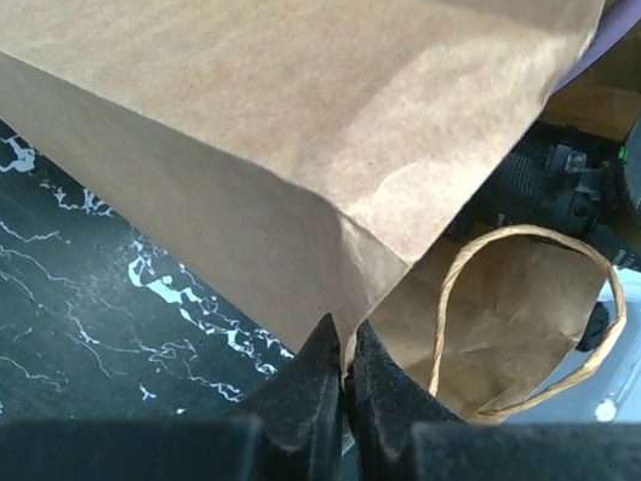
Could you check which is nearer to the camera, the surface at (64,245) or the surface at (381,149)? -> The surface at (381,149).
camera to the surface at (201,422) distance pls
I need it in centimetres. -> Approx. 3.3 cm.
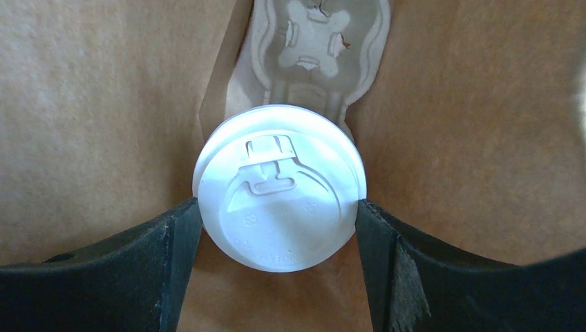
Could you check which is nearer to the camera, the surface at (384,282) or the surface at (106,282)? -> The surface at (106,282).
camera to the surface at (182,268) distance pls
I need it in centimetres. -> Approx. 12.0 cm.
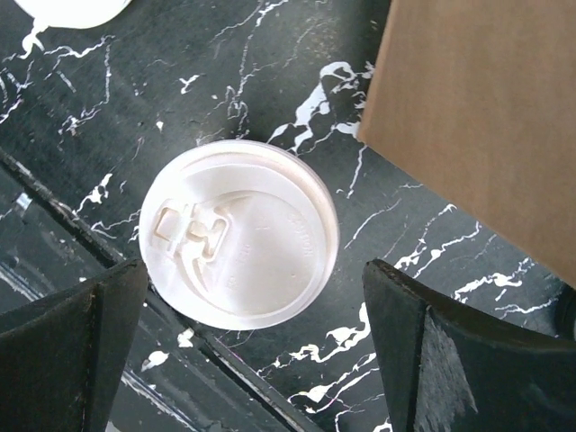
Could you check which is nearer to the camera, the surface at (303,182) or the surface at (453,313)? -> The surface at (453,313).
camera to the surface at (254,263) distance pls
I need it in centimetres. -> Approx. 16.9 cm.
